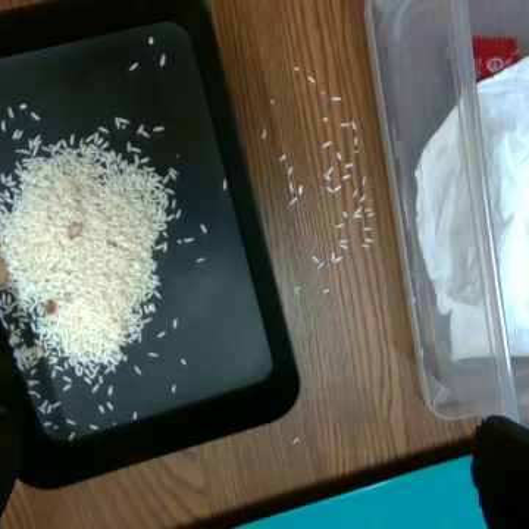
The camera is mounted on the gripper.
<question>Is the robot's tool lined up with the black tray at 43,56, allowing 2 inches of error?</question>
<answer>no</answer>
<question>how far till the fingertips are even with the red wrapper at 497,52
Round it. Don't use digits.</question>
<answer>ten inches</answer>
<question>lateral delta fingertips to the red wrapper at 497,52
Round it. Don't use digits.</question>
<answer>six inches right</answer>
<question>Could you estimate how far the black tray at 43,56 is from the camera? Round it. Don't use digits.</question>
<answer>eleven inches</answer>
